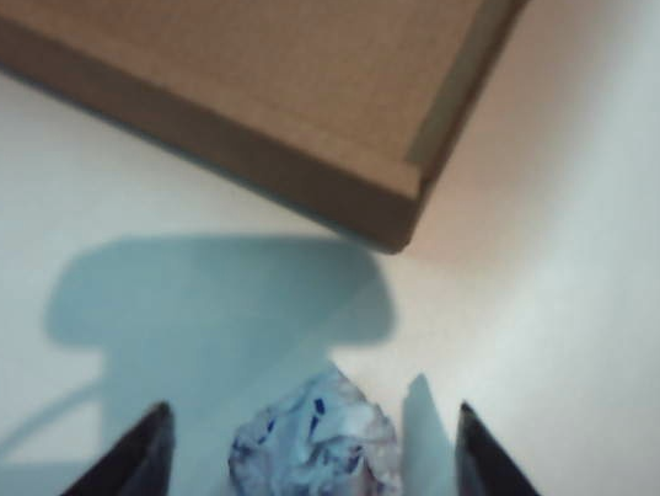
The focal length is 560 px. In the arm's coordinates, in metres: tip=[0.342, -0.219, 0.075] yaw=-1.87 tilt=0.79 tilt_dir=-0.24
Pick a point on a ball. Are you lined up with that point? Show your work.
Ball: at (317, 448)
Spot straight below the gripper: (329, 413)
Offset right in the image ≈ -0.002 m
Offset up in the image ≈ -0.007 m
Image right, in the arm's axes = (cos(yaw), sin(yaw)) = (cos(-1.87), sin(-1.87)) = (-0.295, -0.956)
Image up, in the arm's axes = (-sin(yaw), cos(yaw)) = (0.956, -0.295)
Move = offset right * image right + offset up * image up = -0.002 * (-0.295, -0.956) + (-0.007) * (0.956, -0.295) = (-0.006, 0.004) m
New position = tip + move = (0.342, -0.219) + (-0.006, 0.004) = (0.336, -0.215) m
Distance to move = sqrt((-0.006)^2 + 0.004^2) = 0.007 m
Lined up (within 0.02 m)? 0.007 < 0.02, so yes
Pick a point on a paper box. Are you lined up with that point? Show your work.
Paper box: at (333, 113)
Spot straight below the gripper: (329, 413)
Offset right in the image ≈ -0.003 m
Offset up in the image ≈ 0.074 m
Image right, in the arm's axes = (cos(yaw), sin(yaw)) = (cos(-1.87), sin(-1.87)) = (-0.295, -0.956)
Image up, in the arm's axes = (-sin(yaw), cos(yaw)) = (0.956, -0.295)
Move = offset right * image right + offset up * image up = -0.003 * (-0.295, -0.956) + 0.074 * (0.956, -0.295) = (0.072, -0.019) m
New position = tip + move = (0.342, -0.219) + (0.072, -0.019) = (0.414, -0.238) m
Distance to move = sqrt(0.072^2 + (-0.019)^2) = 0.074 m
Lined up (within 0.02 m)? 0.074 >= 0.02, so no
